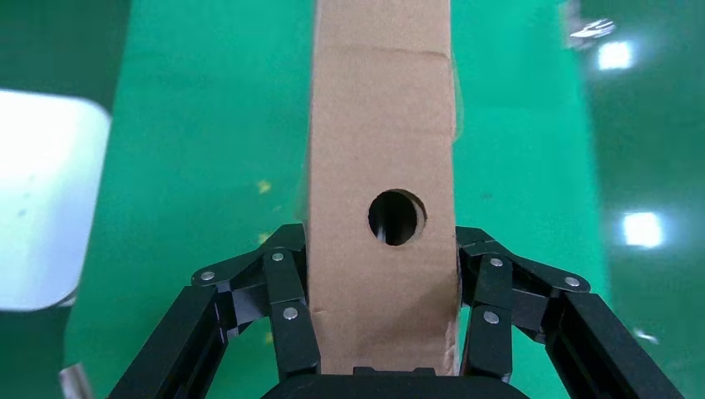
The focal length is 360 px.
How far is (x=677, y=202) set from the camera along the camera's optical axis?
49.6cm

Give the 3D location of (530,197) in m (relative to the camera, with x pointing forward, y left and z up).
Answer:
(0.481, -0.234, 0.008)

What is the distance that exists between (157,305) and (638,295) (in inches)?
23.04

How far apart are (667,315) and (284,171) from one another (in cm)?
51.9

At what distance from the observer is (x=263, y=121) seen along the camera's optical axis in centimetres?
44.4

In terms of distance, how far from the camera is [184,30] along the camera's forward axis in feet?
1.525

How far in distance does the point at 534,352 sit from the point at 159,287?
42.9cm

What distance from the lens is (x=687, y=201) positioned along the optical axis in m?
0.497

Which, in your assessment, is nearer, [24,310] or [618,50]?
[24,310]

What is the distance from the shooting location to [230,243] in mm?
407

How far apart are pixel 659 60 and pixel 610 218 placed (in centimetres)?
26.9

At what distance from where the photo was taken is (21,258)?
400 mm

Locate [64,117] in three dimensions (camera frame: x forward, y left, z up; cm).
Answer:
(44.0, 35.7, 10.5)

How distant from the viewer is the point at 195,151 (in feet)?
1.402

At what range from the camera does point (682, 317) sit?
18.23 inches
